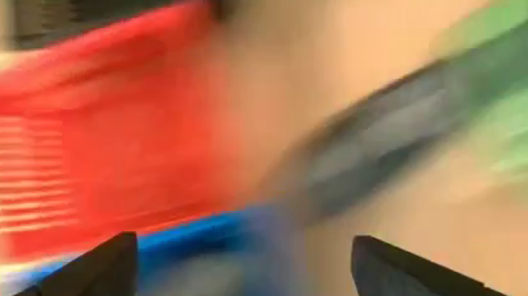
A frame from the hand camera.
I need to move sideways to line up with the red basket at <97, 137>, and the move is 0.083 m to the left.
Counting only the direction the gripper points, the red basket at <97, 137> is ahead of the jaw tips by 0.165 m.
